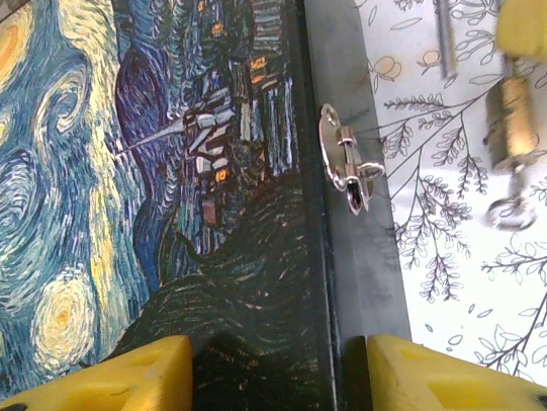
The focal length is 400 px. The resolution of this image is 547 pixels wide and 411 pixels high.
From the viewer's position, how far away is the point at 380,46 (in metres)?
0.187

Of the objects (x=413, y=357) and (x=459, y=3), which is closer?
(x=413, y=357)

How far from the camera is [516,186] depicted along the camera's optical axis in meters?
0.144

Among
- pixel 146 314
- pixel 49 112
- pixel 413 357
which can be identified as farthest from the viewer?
pixel 49 112

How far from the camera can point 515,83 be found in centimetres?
15.3

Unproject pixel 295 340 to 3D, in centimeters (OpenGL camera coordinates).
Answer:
(0.5, -2.8, -8.1)

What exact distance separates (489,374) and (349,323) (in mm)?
28

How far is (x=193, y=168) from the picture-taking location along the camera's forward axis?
0.108m

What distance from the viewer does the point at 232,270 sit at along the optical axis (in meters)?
0.093

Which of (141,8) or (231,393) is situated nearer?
(231,393)

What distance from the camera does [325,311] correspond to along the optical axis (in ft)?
0.262

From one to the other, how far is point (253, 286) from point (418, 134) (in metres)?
0.113

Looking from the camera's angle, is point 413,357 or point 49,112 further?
point 49,112

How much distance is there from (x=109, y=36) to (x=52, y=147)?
46 mm

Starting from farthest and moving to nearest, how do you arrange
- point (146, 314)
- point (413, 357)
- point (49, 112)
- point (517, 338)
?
point (49, 112), point (517, 338), point (146, 314), point (413, 357)

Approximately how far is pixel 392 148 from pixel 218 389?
12.5 cm

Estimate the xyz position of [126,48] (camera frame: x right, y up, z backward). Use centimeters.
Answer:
(-5.1, 5.5, -13.9)

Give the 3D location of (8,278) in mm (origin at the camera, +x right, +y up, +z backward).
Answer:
(-95, -26, -140)

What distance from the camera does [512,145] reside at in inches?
5.82

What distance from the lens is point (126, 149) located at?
0.125 m

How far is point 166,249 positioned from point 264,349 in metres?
0.040

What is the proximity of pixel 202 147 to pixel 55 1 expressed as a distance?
0.127 metres

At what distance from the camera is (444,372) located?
0.234ft
